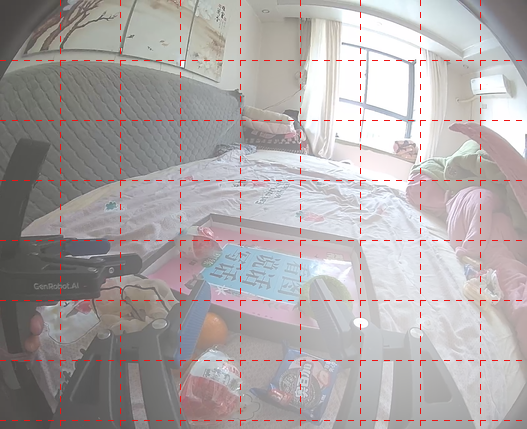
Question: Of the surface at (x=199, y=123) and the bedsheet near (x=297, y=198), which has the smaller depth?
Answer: bedsheet near (x=297, y=198)

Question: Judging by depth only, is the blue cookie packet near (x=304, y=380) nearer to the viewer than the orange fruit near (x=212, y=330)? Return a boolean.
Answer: true

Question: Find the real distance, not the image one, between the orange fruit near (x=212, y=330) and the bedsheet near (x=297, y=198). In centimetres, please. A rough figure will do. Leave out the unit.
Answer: 51

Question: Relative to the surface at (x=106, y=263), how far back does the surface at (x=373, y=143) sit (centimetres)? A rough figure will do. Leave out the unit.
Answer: 261

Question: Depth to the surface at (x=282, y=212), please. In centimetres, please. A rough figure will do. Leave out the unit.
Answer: 52

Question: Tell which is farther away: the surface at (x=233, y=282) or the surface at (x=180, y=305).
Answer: surface at (x=233, y=282)

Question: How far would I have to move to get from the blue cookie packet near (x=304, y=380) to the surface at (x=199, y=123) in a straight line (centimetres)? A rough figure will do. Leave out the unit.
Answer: 138

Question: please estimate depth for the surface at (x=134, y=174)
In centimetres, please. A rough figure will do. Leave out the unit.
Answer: 74

